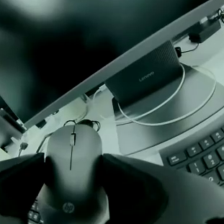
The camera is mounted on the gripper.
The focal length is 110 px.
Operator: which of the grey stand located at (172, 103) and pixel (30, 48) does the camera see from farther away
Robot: The grey stand located at (172, 103) lies farther out.
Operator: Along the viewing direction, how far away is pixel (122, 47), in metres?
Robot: I'd estimate 0.122 metres.
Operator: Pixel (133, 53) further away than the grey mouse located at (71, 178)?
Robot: yes
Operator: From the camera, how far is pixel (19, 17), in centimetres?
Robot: Estimated at 8.1 centimetres.
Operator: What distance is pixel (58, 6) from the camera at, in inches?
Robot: Close to 3.4 inches.
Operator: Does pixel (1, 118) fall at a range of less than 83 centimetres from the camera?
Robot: yes
